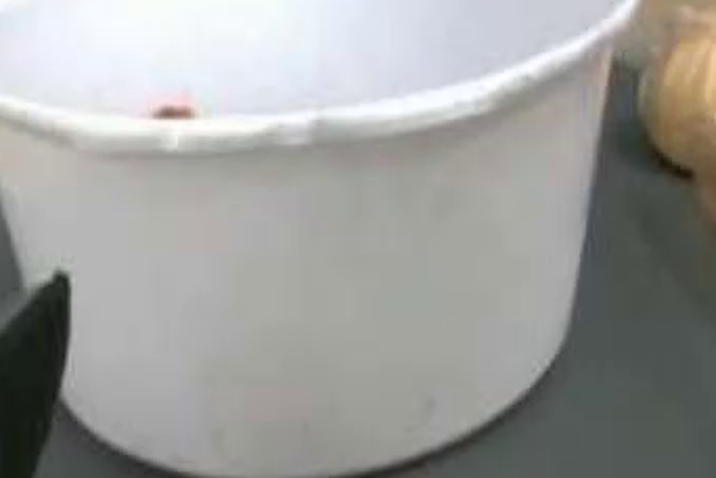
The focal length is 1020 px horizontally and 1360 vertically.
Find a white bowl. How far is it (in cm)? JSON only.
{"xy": [327, 267], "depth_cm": 27.0}
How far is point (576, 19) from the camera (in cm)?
36.1
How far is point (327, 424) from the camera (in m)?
0.29
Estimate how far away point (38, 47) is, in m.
0.39
